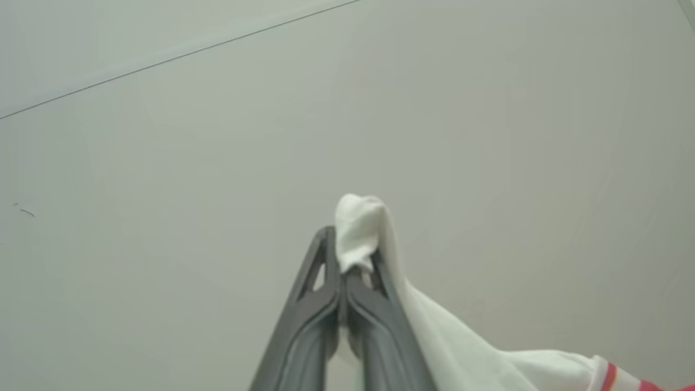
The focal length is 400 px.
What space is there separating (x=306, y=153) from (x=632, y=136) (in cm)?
46.6

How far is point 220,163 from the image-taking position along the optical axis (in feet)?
1.735

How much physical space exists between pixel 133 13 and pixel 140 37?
0.038 m

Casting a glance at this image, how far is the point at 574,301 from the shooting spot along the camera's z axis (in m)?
0.554

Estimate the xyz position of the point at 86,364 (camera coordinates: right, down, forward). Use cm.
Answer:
(-34.4, 22.3, 49.6)

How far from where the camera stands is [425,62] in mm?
576

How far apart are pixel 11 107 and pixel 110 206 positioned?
20.2 centimetres

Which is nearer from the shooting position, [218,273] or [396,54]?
[218,273]

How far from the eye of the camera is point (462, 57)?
581 millimetres

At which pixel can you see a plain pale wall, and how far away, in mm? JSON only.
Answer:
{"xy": [211, 134], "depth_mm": 534}

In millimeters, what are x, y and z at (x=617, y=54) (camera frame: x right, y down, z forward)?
(393, -206, 601)

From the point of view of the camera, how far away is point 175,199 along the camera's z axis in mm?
516

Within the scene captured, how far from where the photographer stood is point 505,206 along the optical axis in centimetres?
55.5

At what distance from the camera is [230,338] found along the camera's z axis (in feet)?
1.662

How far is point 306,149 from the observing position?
0.542 m

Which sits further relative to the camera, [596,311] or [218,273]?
[596,311]

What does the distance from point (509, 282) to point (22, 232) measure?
0.651 m

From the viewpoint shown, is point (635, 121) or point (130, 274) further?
point (635, 121)
